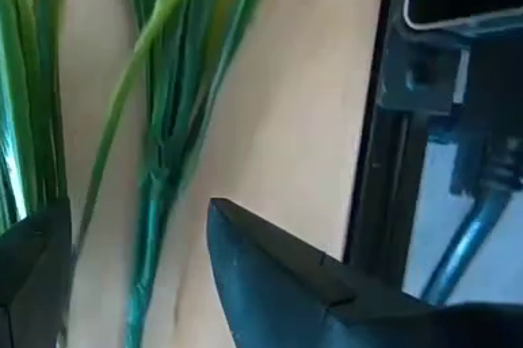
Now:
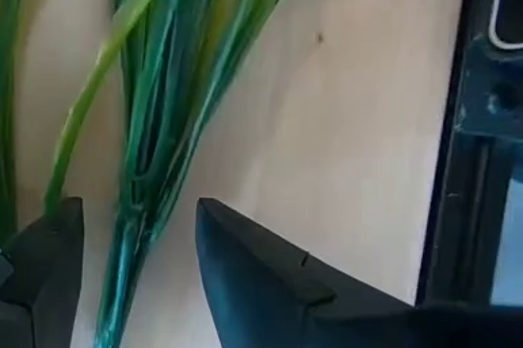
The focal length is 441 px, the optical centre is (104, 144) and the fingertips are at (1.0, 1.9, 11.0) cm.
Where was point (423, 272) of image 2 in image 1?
[351, 228]
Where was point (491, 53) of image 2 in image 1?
[406, 33]
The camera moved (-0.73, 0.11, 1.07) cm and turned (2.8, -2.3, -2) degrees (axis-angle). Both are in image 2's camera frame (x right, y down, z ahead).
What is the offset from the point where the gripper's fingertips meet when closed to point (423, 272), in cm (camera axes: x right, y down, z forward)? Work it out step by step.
Match in image 1: (351, 228)
Lens distortion: small
Without the rotation = (351, 228) rotated by (-2.8, 2.3, 2) degrees = (374, 262)
Disparity in x = 374 - 423 = -49 px
Pixels from centre = 374 - 104 = 270 px
Depth = (focal length * move right - pixels from centre * move ahead) / disparity = (441 * (-0.73) - 270 * 1.07) / (-49) = (-321.93 - 288.9) / (-49) = -610.83 / (-49) = 12.5 cm
Right of the camera: about 9.2 cm
Down from the camera: about 3.7 cm
Offset = (right, down, depth) - fingertips = (9.2, 3.7, 12.5) - (1.0, 1.9, 11.0) = (8.2, 1.8, 1.5) cm
If I closed now, would that point be between the fingertips? no
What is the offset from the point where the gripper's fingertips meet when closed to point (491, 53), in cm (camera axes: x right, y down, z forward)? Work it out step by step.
Match in image 1: (406, 33)
Lens distortion: small
Without the rotation = (406, 33) rotated by (-2.8, 2.3, 2) degrees = (433, 64)
Disparity in x = 433 - 491 = -58 px
Pixels from centre = 433 - 104 = 329 px
Depth = (focal length * move right - pixels from centre * move ahead) / disparity = (441 * (-0.73) - 329 * 1.07) / (-58) = (-321.93 - 352.03) / (-58) = -673.96 / (-58) = 11.6 cm
Right of the camera = (x - centre x) * depth / focal length = (491 - 104) * 11.6 / 441 = 10.2 cm
Down from the camera = (y - centre y) * depth / focal length = (53 - 144) * 11.6 / 441 = -2.4 cm
Offset = (right, down, depth) - fingertips = (10.2, -2.4, 11.6) - (1.0, 1.9, 11.0) = (9.2, -4.3, 0.6) cm
If I closed now, would that point be between the fingertips? no
